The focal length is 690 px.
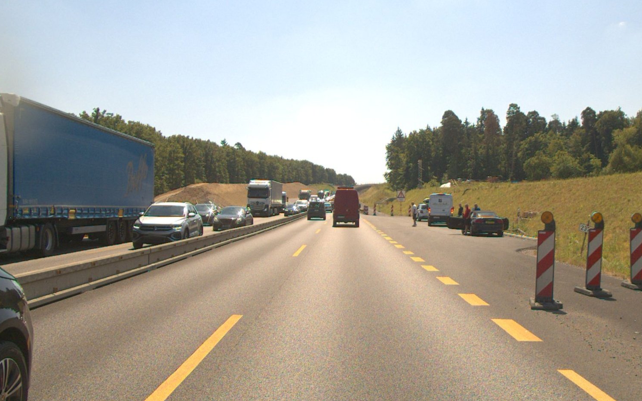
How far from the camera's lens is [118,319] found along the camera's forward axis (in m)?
9.54

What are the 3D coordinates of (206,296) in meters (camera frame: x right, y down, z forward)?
(-1.92, 1.54, 11.79)

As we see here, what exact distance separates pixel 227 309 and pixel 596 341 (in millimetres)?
5168

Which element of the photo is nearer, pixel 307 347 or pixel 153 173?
pixel 307 347

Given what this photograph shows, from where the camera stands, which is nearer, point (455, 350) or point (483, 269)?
point (455, 350)

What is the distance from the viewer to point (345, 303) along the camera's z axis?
1107 cm

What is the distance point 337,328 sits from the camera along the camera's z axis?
8.75 m

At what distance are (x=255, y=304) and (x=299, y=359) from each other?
3968 millimetres

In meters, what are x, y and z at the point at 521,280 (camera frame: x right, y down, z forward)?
(4.35, 1.65, 14.80)

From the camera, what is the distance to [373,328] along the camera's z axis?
8.76 m

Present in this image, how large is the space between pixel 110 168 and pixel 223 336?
18.4m

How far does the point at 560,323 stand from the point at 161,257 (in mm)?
11021

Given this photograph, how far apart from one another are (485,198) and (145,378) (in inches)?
2501

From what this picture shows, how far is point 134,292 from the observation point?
12344 millimetres

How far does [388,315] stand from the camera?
9.90 metres

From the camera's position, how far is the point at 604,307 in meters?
10.9

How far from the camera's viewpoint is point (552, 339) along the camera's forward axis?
26.7ft

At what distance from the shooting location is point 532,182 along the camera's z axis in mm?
59199

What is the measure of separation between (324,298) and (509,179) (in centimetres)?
5592

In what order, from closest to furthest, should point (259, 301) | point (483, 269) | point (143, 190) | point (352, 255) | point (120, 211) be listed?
point (259, 301)
point (483, 269)
point (352, 255)
point (120, 211)
point (143, 190)

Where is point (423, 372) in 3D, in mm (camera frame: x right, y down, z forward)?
(972, 1554, 6514)

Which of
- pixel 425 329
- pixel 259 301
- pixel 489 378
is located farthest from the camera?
pixel 259 301

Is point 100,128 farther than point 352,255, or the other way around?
point 100,128
